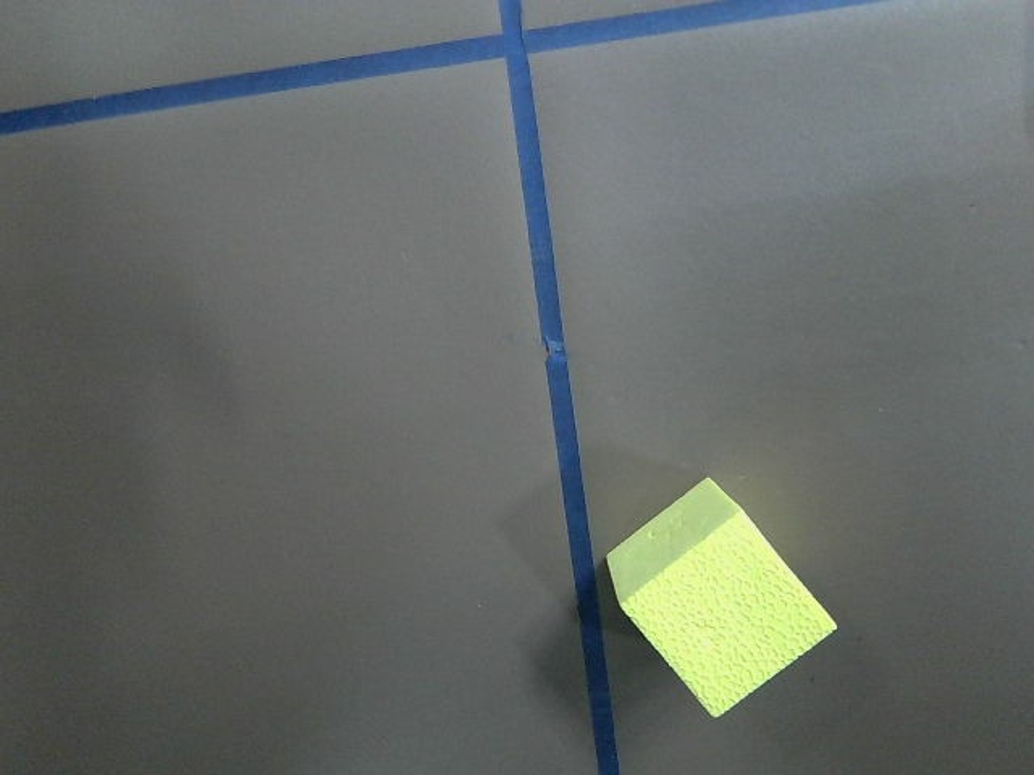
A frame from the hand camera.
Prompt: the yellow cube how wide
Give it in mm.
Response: It measures about 79 mm.

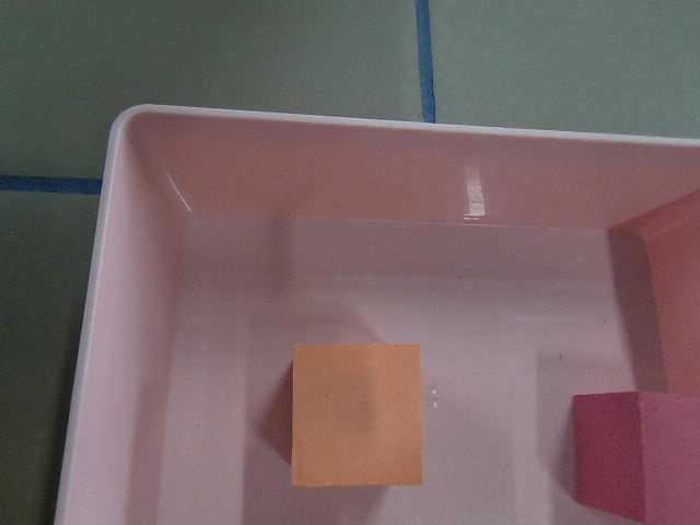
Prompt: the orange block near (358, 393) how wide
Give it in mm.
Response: It measures about 59 mm.

